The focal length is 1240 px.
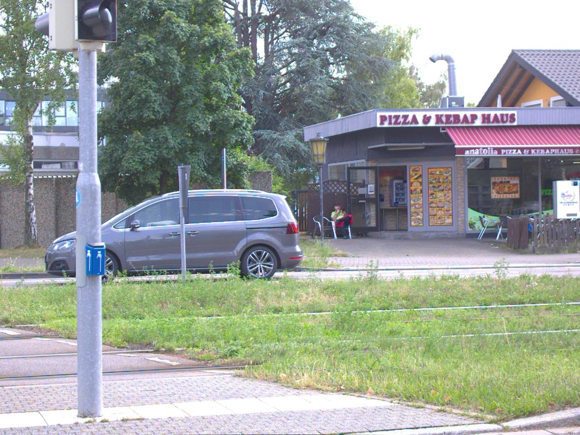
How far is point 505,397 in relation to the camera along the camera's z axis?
847 cm

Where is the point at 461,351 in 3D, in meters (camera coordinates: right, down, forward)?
(1.48, 1.15, 10.72)

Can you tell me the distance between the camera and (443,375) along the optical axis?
9142 millimetres

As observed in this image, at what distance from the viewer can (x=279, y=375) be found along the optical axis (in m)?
9.80

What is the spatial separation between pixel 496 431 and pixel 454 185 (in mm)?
31748

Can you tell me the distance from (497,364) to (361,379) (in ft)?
5.22

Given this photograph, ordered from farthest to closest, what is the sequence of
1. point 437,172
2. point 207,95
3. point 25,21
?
point 437,172
point 25,21
point 207,95

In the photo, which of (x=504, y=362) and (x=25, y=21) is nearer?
(x=504, y=362)

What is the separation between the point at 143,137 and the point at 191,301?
661 inches

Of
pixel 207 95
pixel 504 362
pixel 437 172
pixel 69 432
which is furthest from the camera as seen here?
pixel 437 172

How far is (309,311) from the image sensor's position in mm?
16064

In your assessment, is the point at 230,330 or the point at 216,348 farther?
the point at 230,330

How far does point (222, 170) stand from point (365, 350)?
75.1 ft

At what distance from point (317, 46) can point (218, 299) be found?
46.2 metres

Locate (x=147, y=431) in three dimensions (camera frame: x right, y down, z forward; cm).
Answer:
(-88, 131, 766)

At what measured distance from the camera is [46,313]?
15.3 m

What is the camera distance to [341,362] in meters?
10.3

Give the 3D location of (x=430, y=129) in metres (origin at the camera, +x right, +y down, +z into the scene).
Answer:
(4.33, -2.71, 38.41)

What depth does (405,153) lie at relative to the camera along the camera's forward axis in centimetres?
3965

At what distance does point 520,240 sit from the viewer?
35.3 metres

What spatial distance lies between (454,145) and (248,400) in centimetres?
3047

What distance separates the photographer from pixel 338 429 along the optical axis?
7.65 m

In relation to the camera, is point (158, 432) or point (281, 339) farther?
point (281, 339)
